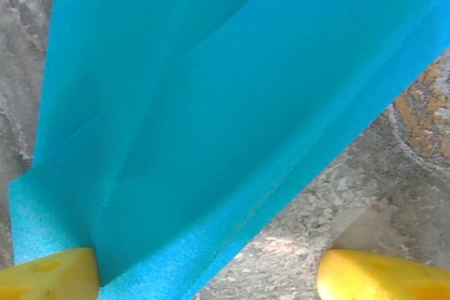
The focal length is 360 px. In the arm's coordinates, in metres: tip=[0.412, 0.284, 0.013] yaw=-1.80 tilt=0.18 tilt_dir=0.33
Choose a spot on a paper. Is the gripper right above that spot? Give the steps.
Paper: pixel (230, 88)
Going straight down, the gripper lands at: (217, 264)
Error right in the image ≈ 0.004 m
Error up in the image ≈ 0.047 m
Image right, in the arm's axes = (cos(yaw), sin(yaw)) = (cos(-1.80), sin(-1.80)) = (-0.227, -0.974)
Image up, in the arm's axes = (-sin(yaw), cos(yaw)) = (0.974, -0.227)
Move = error right × image right + error up × image up = 0.004 × (-0.227, -0.974) + 0.047 × (0.974, -0.227) = (0.045, -0.015) m
New position = tip + move = (0.412, 0.284) + (0.045, -0.015) = (0.457, 0.269) m
Distance to move = √(0.045² + (-0.015)²) = 0.047 m
Lined up (within 0.02 m)? 0.047 ≥ 0.02, so no
